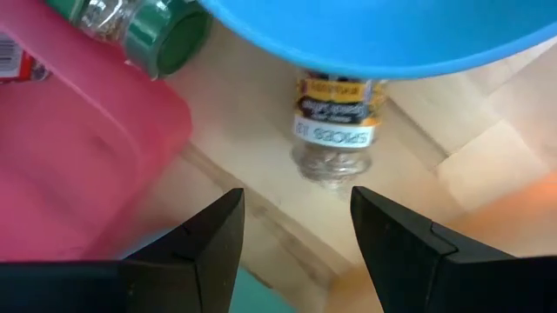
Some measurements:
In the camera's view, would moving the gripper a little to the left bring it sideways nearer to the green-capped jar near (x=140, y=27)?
Yes
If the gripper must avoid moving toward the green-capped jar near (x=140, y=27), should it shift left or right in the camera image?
Right
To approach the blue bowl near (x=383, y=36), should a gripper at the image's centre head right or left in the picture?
Right
